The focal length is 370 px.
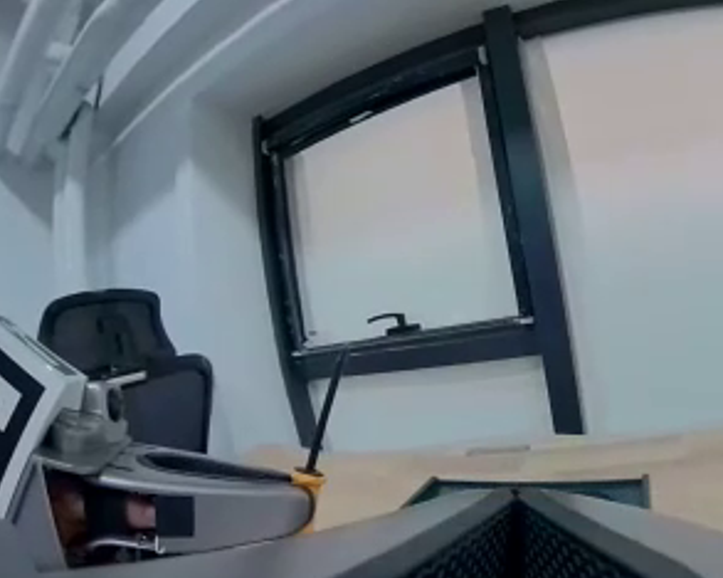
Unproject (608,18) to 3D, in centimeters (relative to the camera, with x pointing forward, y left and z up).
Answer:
(70.8, -56.7, 74.0)

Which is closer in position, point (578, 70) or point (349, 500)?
point (349, 500)

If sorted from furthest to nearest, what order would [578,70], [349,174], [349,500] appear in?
[349,174] > [578,70] > [349,500]

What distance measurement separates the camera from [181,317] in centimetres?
113.1

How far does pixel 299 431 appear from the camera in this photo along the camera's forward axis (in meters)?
1.28

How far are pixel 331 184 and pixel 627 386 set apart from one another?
105.4 centimetres

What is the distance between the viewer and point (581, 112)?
2.542ft

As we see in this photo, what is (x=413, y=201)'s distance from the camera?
3.444 feet

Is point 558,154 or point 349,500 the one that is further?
point 558,154

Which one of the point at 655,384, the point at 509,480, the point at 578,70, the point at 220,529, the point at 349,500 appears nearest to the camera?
the point at 220,529

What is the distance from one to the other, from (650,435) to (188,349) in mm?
1145

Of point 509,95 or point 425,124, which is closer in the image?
point 509,95

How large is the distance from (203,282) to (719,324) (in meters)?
1.38

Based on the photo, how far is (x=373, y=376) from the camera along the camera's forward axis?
1147 mm

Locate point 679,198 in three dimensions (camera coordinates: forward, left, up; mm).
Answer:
(636, -712, 230)

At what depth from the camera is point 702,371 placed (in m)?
0.61

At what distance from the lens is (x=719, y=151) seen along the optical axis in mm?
569

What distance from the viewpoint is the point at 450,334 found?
0.97 m

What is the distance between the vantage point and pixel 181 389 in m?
0.95

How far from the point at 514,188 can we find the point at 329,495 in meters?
0.74

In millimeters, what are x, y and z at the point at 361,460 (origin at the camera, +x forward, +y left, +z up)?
(715, 15, -330)

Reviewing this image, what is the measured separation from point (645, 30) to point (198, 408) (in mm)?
1505

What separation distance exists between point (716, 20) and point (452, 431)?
4.443ft
